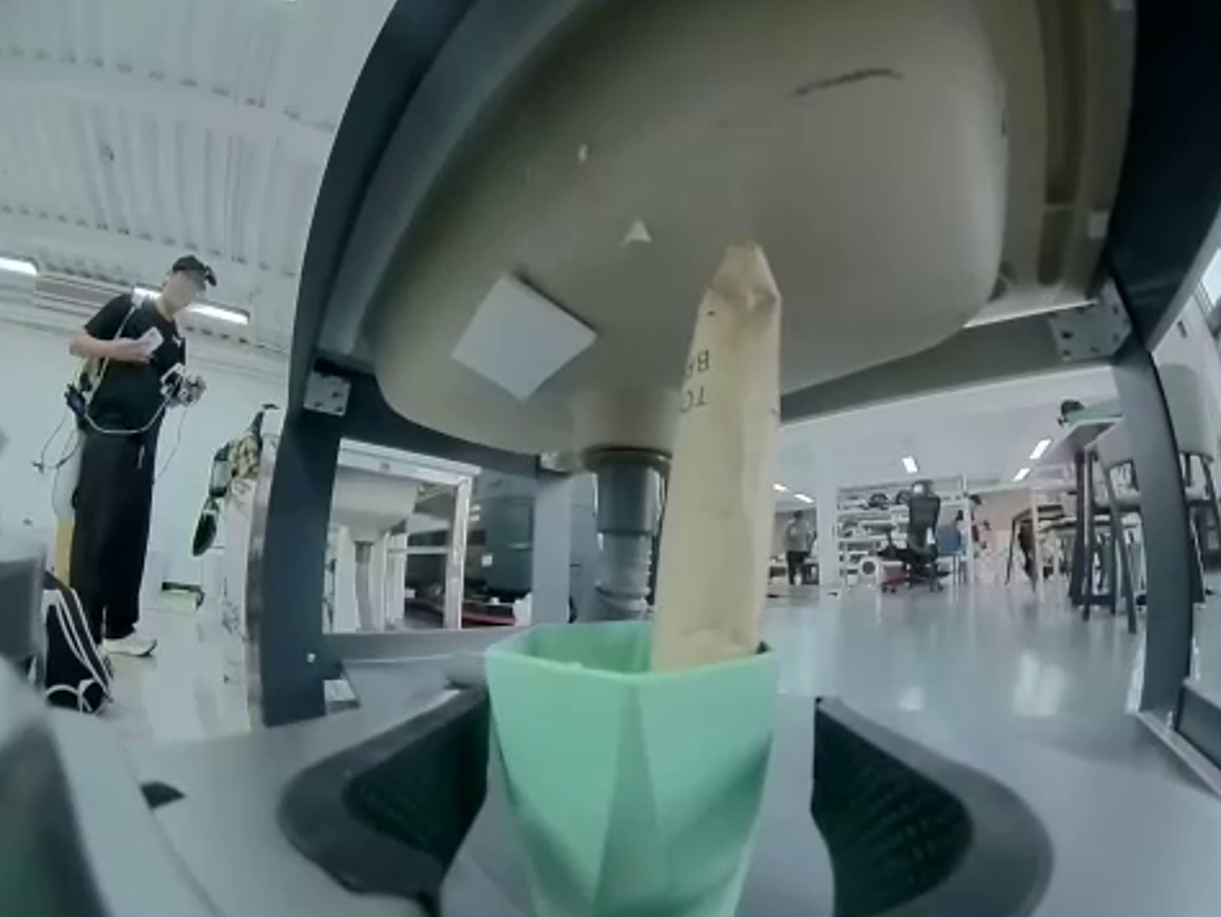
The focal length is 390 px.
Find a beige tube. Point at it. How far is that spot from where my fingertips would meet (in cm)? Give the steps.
Where the fingertips would meet: at (629, 696), depth: about 10.7 cm
Beige tube: at (719, 457), depth: about 9.5 cm
Ahead = object depth - fingertip depth = 9.5 - 10.7 = -1.2 cm
Right of the fingertips: about 2.3 cm
Down from the fingertips: about -6.7 cm
Distance = sqrt(ahead^2 + right^2 + down^2) = sqrt((-1.2)^2 + 2.3^2 + (-6.7)^2) = 7.2 cm
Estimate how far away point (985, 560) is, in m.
4.463
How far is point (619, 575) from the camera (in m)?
0.226
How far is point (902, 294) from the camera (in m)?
0.148
